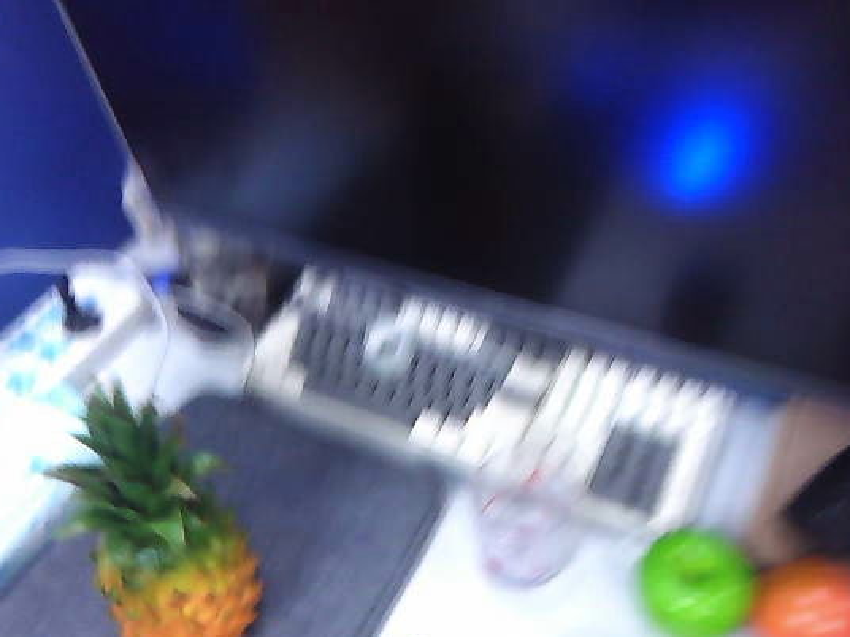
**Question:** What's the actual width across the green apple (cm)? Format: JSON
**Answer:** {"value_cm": 8.2}

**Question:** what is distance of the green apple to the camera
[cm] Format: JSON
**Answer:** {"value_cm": 51.7}

